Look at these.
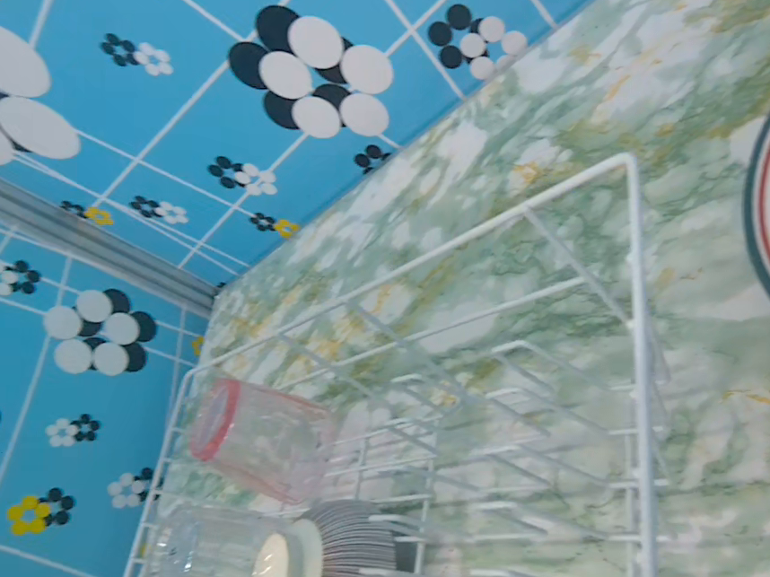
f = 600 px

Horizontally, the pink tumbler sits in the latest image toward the left.
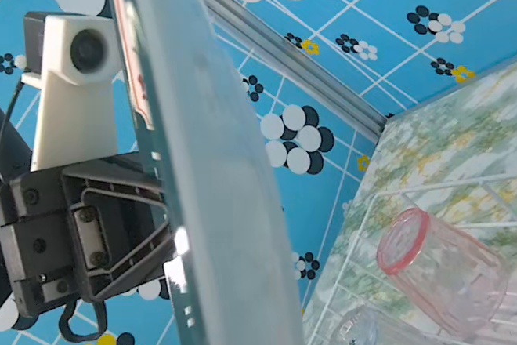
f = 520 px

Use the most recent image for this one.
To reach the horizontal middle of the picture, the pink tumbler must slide left.
